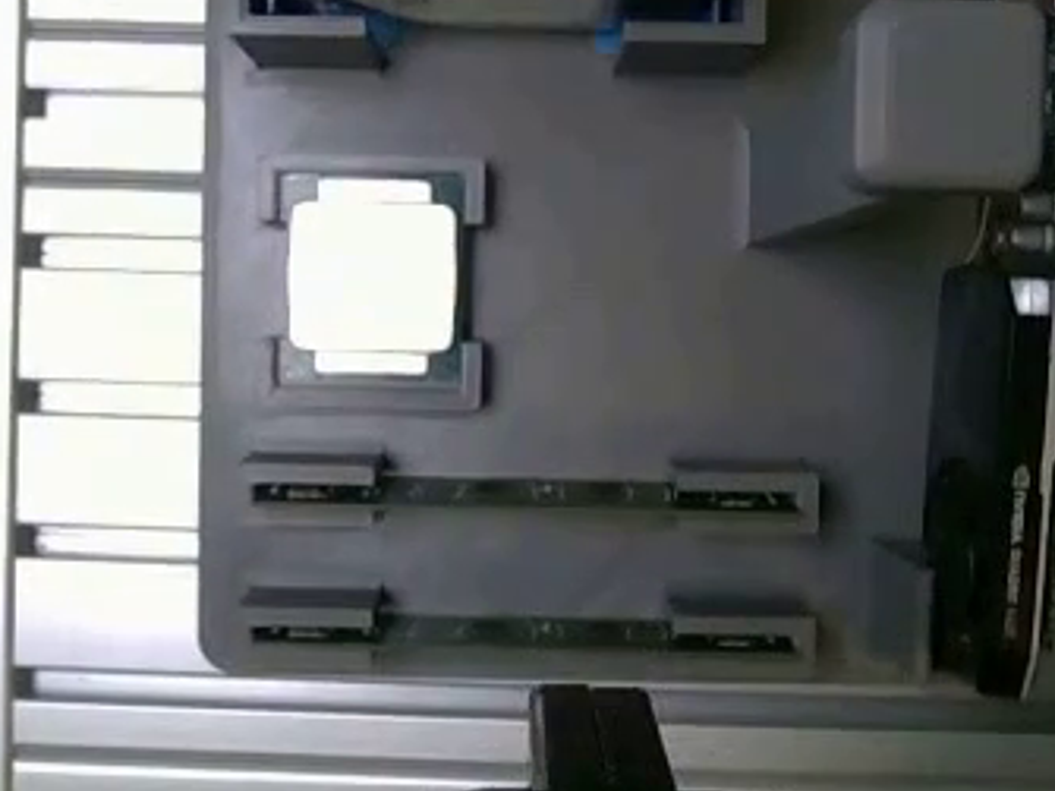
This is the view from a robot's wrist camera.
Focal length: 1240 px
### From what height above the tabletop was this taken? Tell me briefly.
The camera is at 0.335 meters.

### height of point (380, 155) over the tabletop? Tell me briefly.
It's 0.020 meters up.

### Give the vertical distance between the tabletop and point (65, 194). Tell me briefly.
It's 0.000 meters up.

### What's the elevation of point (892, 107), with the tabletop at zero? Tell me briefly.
Its height is 0.145 meters.

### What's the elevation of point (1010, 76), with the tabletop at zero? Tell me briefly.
It's 0.146 meters up.

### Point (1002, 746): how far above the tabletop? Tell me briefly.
Its height is 0.000 meters.

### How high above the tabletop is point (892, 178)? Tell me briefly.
Its height is 0.142 meters.

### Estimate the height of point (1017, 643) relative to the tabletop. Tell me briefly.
It's 0.078 meters up.

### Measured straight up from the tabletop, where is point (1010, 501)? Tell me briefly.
It's 0.080 meters up.

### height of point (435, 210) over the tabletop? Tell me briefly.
It's 0.022 meters up.

